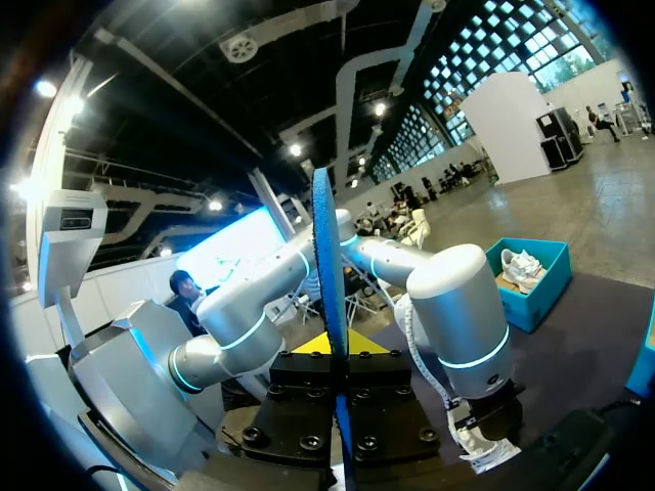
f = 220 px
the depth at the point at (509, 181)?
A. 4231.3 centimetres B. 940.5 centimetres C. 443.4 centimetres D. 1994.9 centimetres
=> C. 443.4 centimetres
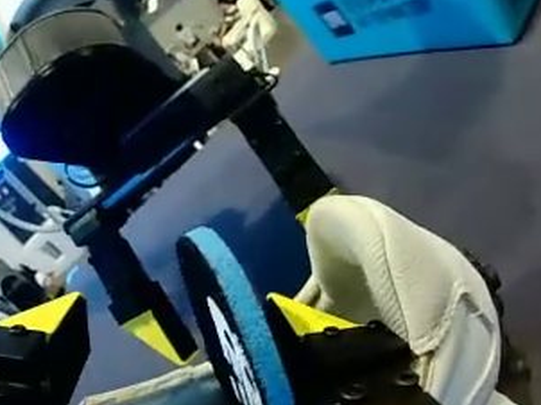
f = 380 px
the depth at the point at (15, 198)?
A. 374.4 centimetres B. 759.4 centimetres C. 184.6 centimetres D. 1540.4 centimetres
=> A. 374.4 centimetres
